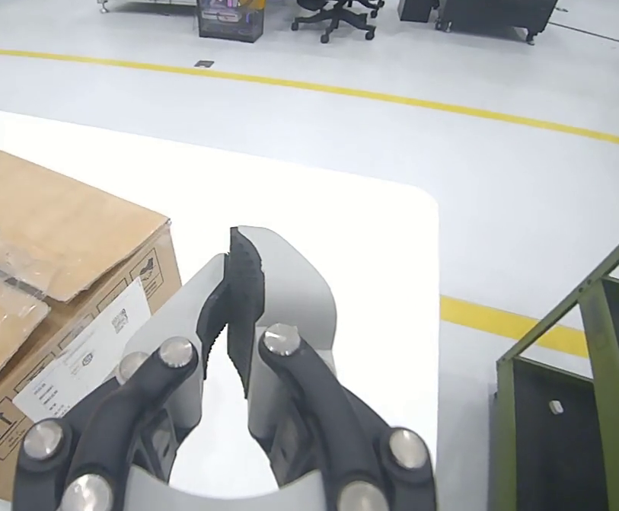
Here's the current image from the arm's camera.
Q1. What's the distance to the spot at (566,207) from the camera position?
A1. About 170.5 centimeters.

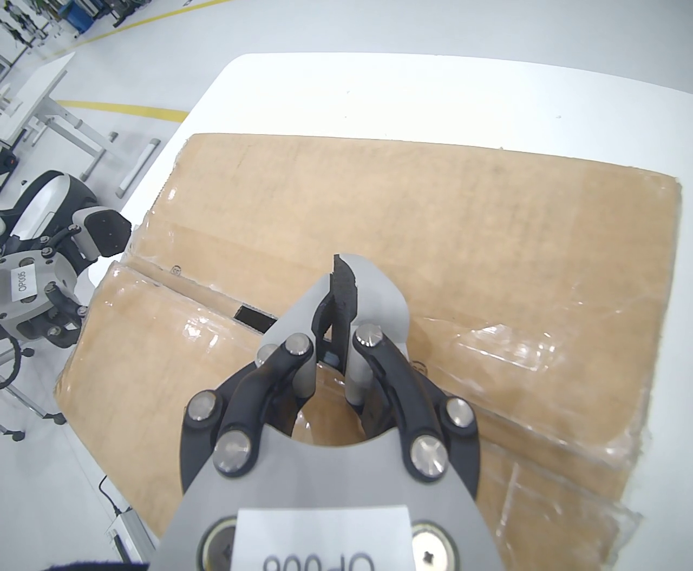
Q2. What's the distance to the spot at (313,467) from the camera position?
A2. About 5.6 centimeters.

